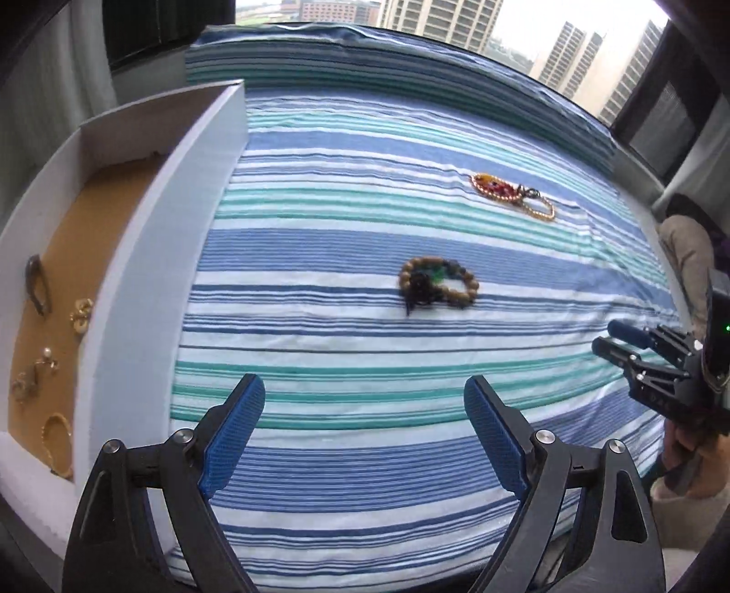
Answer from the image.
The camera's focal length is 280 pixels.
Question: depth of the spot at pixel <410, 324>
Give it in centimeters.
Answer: 24.4 cm

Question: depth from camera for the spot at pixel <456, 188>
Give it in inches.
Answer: 13.5 in

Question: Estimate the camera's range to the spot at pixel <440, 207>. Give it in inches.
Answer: 12.7 in

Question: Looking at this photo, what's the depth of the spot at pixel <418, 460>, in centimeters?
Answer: 19.1 cm

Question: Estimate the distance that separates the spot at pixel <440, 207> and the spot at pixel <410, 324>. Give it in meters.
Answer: 0.164 m

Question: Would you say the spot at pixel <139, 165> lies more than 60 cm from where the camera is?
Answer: Nope

